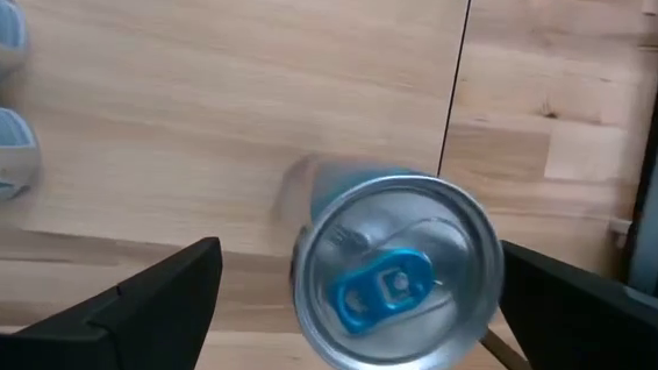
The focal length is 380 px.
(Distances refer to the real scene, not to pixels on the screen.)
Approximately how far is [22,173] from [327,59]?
0.163m

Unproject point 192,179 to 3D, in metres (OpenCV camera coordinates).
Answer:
(-0.075, -0.003, 0.208)

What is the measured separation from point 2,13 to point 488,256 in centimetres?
22.0

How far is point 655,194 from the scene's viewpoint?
0.295 metres

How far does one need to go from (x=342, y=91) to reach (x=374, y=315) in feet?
0.493

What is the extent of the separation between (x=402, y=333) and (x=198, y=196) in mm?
150

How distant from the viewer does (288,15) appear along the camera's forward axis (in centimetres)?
20.7

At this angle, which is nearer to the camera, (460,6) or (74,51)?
(74,51)

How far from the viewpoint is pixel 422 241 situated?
0.093m

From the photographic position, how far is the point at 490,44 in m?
0.273

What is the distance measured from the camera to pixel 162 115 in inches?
7.96

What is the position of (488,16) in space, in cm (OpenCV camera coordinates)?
(11.5, -12.1, 27.0)

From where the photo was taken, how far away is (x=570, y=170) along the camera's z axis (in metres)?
0.294

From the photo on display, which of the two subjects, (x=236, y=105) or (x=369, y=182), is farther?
(x=236, y=105)

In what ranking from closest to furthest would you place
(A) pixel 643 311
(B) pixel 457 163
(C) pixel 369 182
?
(A) pixel 643 311
(C) pixel 369 182
(B) pixel 457 163

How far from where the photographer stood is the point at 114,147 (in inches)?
7.88

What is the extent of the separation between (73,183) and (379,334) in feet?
0.609

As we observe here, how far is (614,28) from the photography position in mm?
287

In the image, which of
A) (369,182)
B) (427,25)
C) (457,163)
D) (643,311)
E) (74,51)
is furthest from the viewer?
(457,163)

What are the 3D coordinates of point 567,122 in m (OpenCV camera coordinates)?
(0.185, -0.048, 0.289)

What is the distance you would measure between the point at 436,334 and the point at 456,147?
204 mm

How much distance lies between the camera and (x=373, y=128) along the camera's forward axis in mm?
220

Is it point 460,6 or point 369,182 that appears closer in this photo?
point 369,182
